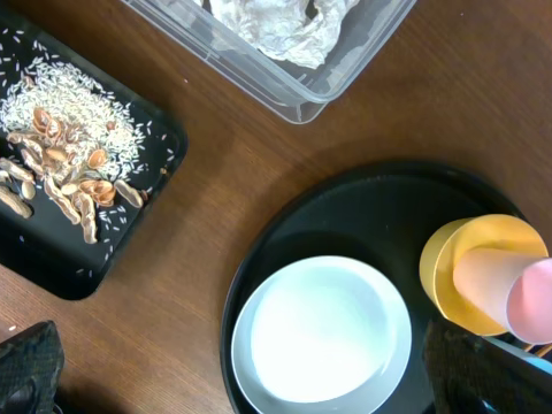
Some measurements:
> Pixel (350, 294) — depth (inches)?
approx. 15.6 in
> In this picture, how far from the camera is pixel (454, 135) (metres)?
approx. 0.407 m
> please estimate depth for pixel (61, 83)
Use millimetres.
approx. 321 mm
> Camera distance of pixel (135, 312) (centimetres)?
approx. 36.0 cm
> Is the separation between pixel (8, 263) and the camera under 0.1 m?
no
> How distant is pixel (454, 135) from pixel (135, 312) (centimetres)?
approx. 37.6 cm
